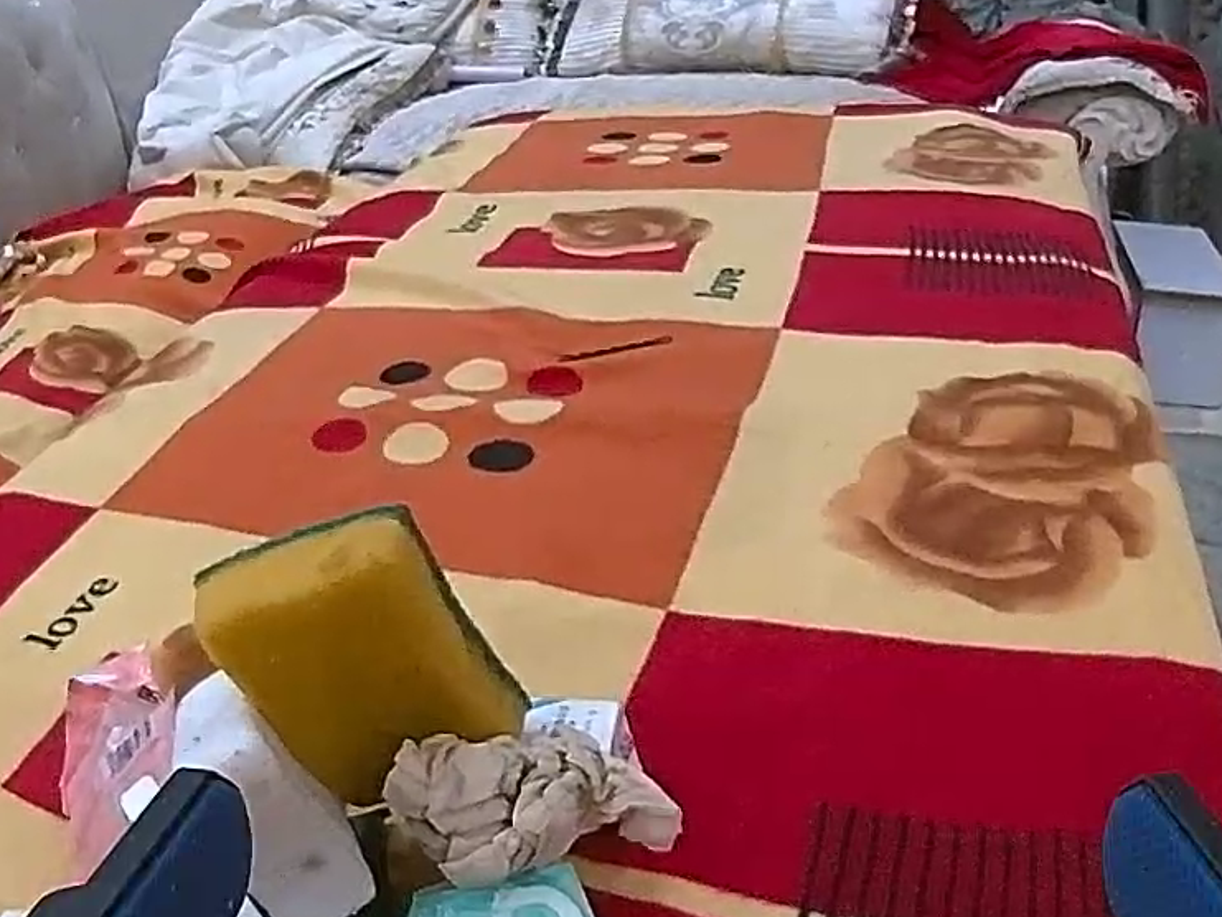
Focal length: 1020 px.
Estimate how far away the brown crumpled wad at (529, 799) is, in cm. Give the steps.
Actual size: about 4.0 cm
Edges: (516, 733), (543, 868)
Apparent size = sqrt((543 - 516)^2 + (868 - 733)^2) = 138 px
Distance = focal length * actual size / apparent size = 1020 * 4.0 / 138 = 29.6 cm
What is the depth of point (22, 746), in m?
0.366
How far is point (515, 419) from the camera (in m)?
0.547
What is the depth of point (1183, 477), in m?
1.266
